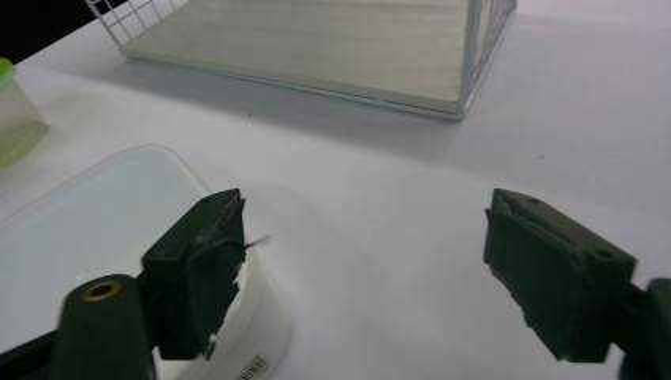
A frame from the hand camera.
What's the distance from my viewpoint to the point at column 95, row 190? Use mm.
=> I'd estimate 173mm.
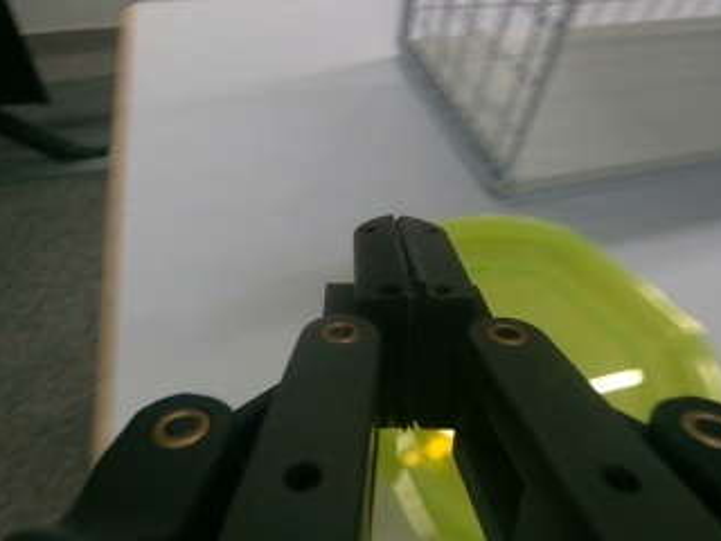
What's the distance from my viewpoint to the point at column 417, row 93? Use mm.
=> I'd estimate 319mm.
